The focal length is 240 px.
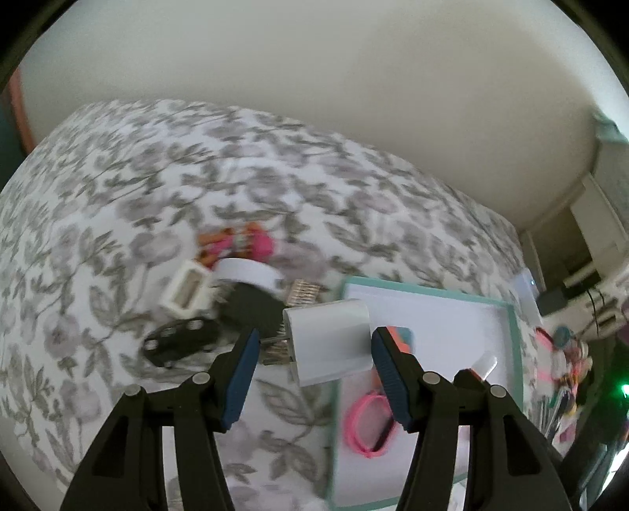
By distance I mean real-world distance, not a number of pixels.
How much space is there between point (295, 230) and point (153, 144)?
0.966 feet

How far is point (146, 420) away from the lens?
0.175 feet

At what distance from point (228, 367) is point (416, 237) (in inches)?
11.98

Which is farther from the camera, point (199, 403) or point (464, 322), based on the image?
point (464, 322)

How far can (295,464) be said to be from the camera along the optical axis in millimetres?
166

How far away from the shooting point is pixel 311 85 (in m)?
0.355

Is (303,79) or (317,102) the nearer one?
(303,79)

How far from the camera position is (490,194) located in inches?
17.53

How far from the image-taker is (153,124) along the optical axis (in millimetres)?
318

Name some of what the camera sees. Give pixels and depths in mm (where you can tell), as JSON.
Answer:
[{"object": "white charger plug", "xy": [328, 346], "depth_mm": 115}, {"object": "teal-edged tray", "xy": [428, 293], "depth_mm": 256}, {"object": "pink bracelet", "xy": [367, 425]}]

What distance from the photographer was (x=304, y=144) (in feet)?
1.171

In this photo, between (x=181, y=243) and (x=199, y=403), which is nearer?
(x=199, y=403)

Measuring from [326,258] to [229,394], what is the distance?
0.688 ft

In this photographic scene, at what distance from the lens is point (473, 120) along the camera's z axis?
1.082 feet

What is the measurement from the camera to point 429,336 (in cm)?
25.2

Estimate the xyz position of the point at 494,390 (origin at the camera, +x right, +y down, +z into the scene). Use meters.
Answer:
(0.066, 0.044, 0.061)

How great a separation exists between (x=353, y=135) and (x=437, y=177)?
8.08 inches

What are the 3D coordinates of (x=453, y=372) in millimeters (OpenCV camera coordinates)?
(170, 123, 238)
